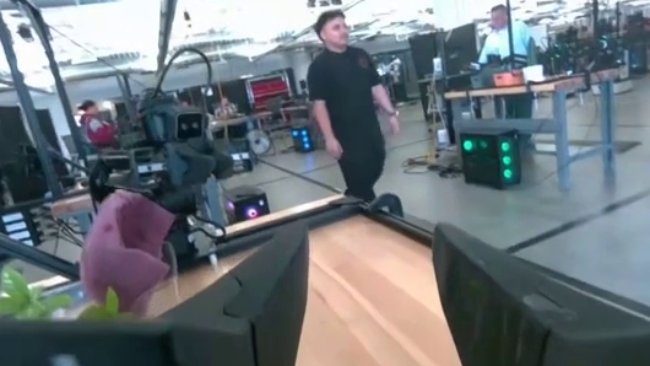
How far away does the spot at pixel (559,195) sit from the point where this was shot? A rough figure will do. 10 ft
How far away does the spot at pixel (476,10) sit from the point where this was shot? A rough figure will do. 15 ft
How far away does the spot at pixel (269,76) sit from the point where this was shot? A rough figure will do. 17 ft
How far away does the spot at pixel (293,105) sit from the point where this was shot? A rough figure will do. 18 ft
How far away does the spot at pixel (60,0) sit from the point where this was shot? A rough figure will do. 14 ft
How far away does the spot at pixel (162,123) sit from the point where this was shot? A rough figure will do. 2 ft
